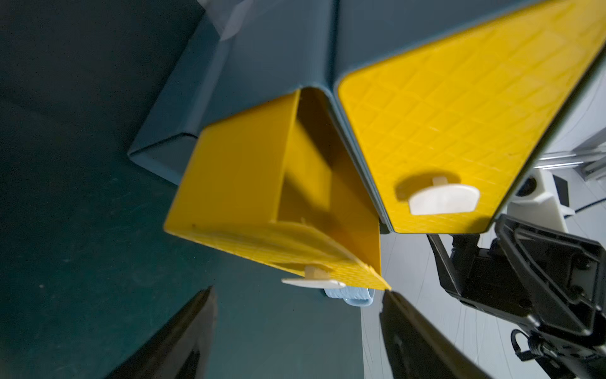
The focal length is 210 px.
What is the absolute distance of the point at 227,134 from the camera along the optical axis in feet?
0.302

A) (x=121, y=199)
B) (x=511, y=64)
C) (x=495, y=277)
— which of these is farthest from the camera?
(x=495, y=277)

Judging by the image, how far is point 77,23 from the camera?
13.1cm

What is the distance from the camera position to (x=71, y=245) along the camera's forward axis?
11.9 centimetres

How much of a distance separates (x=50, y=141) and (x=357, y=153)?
0.547 ft

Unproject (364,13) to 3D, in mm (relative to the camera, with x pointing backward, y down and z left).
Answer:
(-79, -59, -24)

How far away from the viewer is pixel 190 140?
115mm

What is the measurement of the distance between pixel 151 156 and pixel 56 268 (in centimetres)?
7.3

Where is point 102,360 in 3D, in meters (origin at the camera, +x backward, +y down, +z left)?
(-0.126, 0.098, 0.118)

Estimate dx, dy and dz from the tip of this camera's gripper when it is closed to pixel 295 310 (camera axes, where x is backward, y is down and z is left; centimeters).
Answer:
(-21.8, 12.4, 0.7)

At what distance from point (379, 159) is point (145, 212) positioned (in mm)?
161

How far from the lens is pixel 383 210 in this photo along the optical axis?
16.4 centimetres

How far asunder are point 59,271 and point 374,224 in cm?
21.3

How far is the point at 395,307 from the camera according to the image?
8.3cm

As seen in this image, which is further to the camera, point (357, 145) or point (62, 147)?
point (62, 147)

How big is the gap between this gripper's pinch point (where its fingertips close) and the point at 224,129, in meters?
0.081

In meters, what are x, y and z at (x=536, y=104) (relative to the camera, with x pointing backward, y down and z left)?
(-0.072, -0.025, -0.081)

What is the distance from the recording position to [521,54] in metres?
0.060

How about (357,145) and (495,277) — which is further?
(495,277)

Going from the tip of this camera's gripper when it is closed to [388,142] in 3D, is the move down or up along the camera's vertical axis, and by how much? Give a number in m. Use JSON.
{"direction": "up", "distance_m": 0.068}

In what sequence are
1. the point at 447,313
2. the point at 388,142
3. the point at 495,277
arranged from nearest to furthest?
the point at 388,142 < the point at 495,277 < the point at 447,313

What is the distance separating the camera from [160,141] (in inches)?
4.86

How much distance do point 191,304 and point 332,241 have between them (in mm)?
59

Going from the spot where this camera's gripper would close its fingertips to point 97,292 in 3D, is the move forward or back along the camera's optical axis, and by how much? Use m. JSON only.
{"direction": "forward", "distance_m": 0.031}

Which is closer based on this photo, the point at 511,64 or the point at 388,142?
the point at 511,64

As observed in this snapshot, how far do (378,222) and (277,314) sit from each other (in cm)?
17.9

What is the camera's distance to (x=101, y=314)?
0.417 feet
